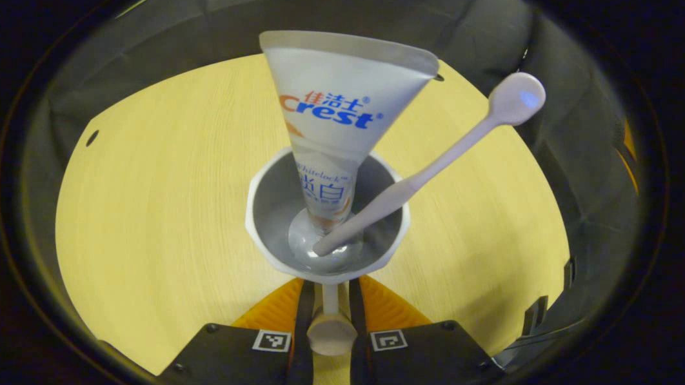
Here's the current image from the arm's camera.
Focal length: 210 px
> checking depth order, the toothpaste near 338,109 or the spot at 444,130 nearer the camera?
toothpaste near 338,109
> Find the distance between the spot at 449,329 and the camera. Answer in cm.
6.4
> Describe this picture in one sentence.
A gripper is at a white and grey cup that holds a Crest toothpaste tube and a pale pink, toothbrush-like stick.
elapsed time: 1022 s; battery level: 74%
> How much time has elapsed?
1022 s
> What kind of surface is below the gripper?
It is a light yellowish tabletop with a wood-grain look.
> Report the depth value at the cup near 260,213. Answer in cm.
11.4
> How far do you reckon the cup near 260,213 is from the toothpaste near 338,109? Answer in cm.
8.3
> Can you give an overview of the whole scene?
A wide-angle view looks down at a pale wooden table with dark material around it. In the middle, a cup with a handle holds a tube of Crest toothpaste and a pale pink stick with a rounded end. Orange and black gripper fingers with square printed markers reach in from the bottom edge.
